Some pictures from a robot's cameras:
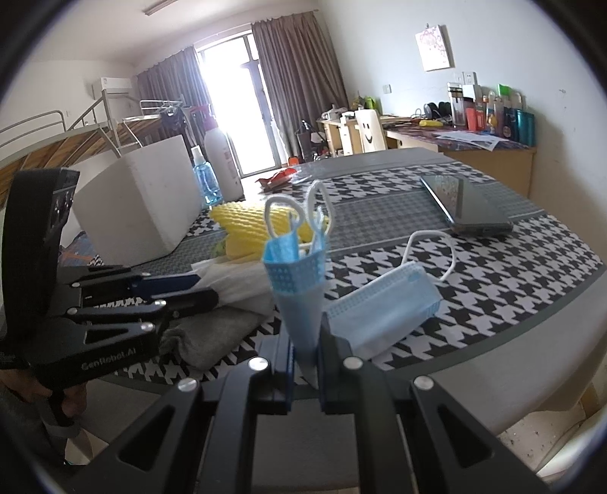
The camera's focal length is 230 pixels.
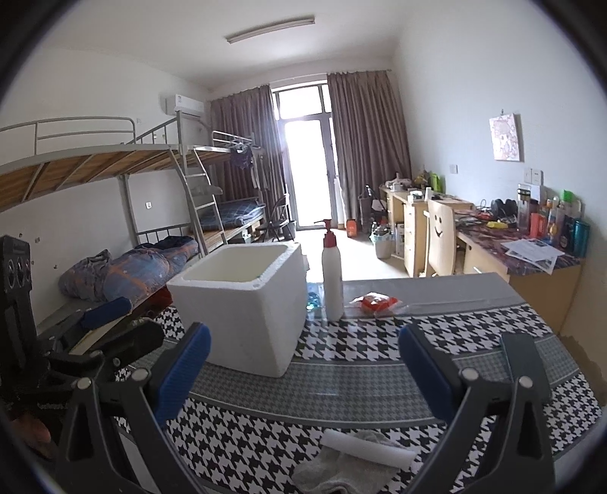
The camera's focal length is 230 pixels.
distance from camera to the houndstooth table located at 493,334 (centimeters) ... 30
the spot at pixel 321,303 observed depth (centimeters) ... 51
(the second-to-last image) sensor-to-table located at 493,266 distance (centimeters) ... 15
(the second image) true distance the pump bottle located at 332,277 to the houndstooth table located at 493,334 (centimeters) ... 33
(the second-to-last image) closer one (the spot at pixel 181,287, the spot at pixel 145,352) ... spot at pixel 145,352
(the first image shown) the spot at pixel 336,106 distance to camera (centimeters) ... 302
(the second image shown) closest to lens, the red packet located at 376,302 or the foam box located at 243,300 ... foam box
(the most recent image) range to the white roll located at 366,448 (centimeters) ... 18
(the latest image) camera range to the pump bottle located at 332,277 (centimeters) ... 41
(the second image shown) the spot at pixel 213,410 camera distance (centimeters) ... 26
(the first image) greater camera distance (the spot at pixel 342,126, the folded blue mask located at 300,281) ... spot at pixel 342,126
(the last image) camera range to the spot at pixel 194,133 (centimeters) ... 319
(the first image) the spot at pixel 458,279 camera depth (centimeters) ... 15
